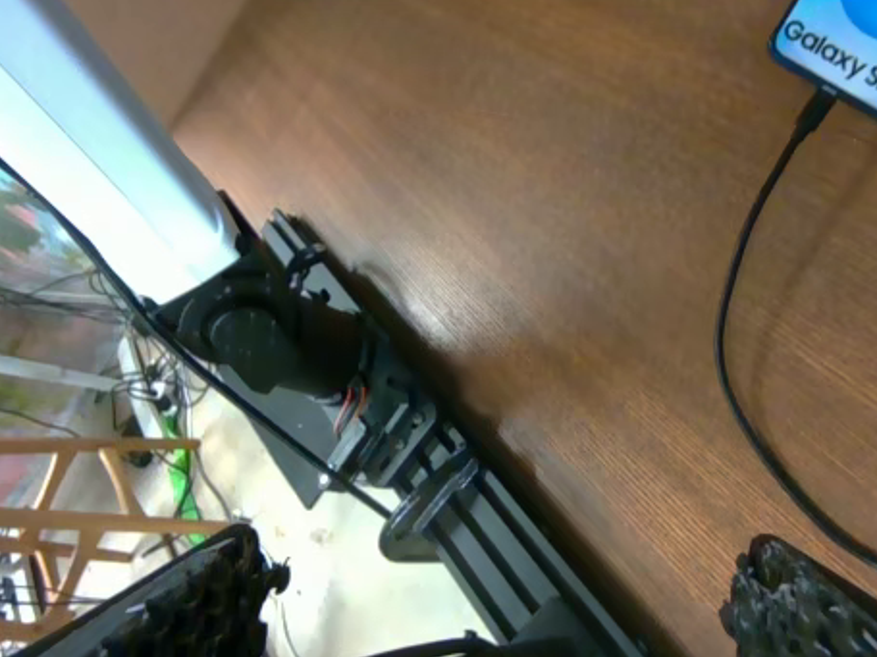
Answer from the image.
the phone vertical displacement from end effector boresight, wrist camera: Up: 0.08 m
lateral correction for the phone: Right
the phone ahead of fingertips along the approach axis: 0.25 m
